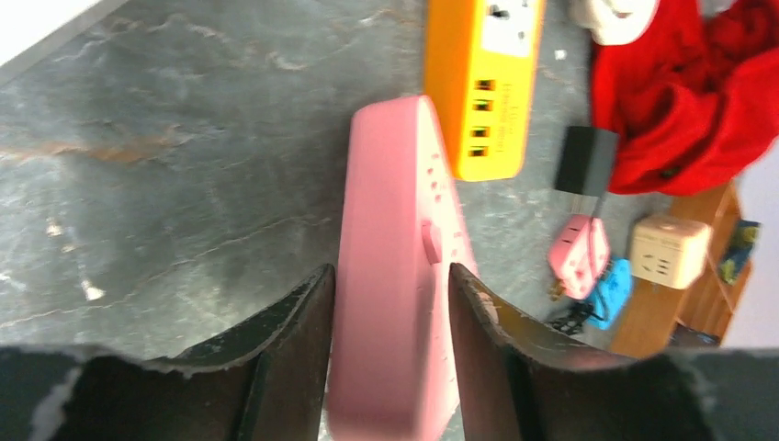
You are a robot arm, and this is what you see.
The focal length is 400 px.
Prompt: If you read the image row by row starting at the bottom edge, which of the small pink adapter at <569, 252> or the power strip at <482, 31> comes up first?
Response: the small pink adapter

Prompt: From the camera's view, to which side is the gripper displaced from the small pink adapter at <569, 252>, left or right?
Response: left

